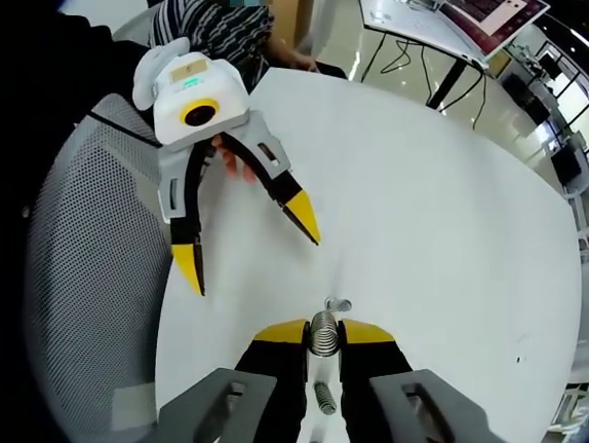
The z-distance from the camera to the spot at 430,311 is 22 centimeters.
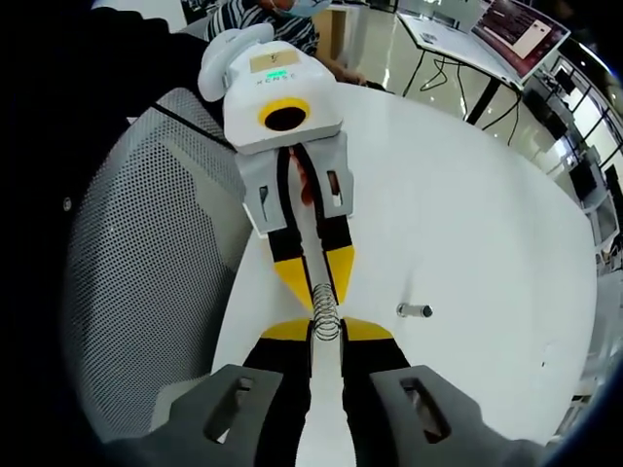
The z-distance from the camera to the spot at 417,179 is 27 centimeters.
